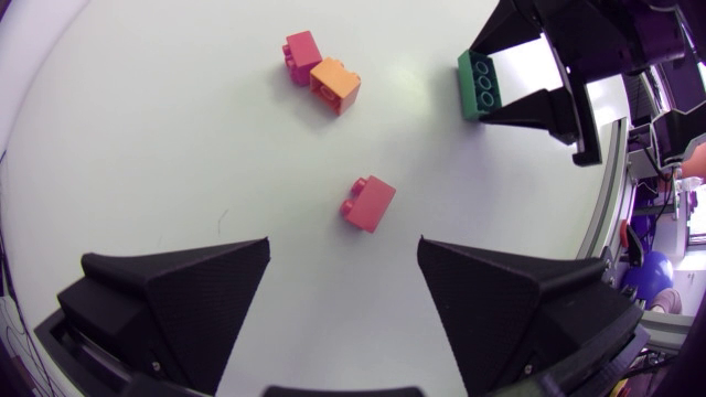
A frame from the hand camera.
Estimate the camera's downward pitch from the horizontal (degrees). 82
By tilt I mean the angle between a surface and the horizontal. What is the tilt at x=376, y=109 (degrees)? 0
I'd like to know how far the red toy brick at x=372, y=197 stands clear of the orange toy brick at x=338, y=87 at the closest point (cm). 5
